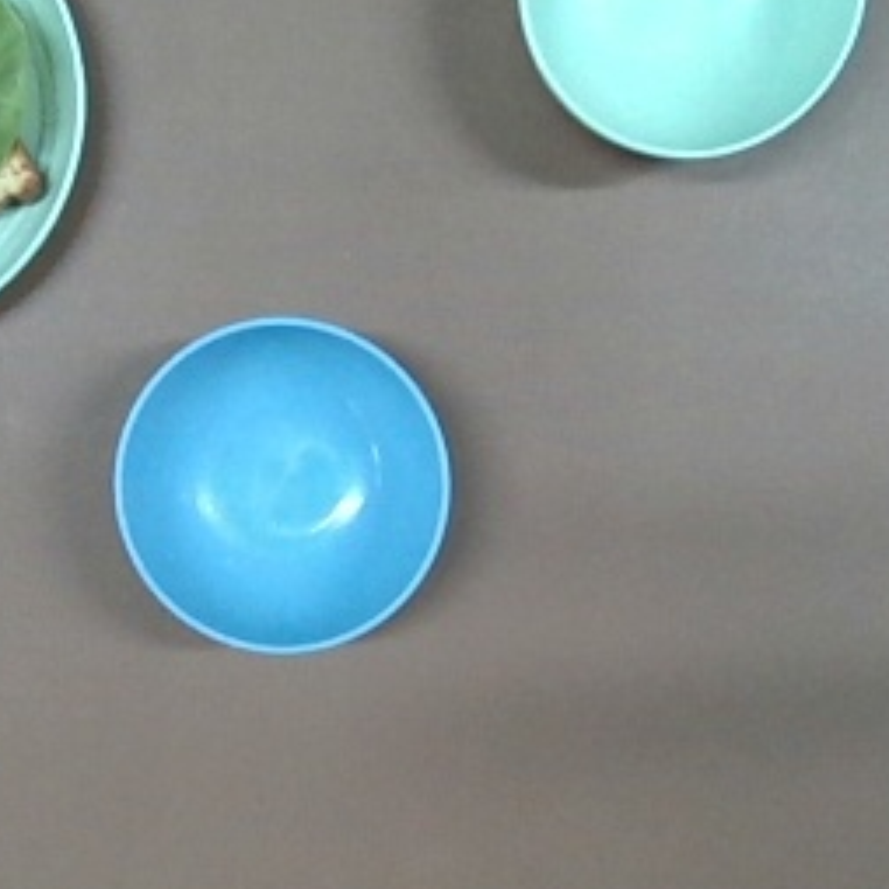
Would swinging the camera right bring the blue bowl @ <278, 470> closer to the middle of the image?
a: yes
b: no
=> b: no
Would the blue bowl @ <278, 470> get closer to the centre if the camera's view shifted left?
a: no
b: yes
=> b: yes
